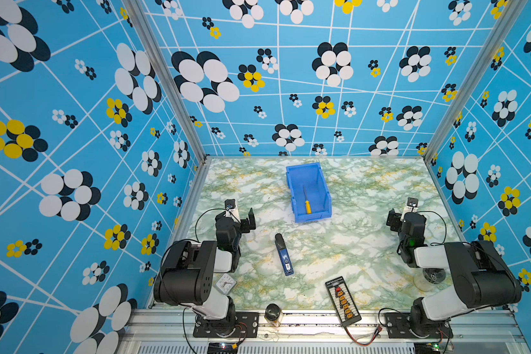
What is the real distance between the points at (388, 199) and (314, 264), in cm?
45.4
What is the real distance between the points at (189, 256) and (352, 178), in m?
0.81
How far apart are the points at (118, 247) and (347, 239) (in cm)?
77.7
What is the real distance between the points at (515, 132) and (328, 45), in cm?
68.5
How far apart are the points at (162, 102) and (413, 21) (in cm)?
96.7
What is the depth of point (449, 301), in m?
0.55
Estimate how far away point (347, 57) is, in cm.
88.6
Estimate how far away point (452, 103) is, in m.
1.01
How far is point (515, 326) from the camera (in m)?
0.76
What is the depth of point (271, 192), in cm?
108.8
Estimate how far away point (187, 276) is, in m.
0.46
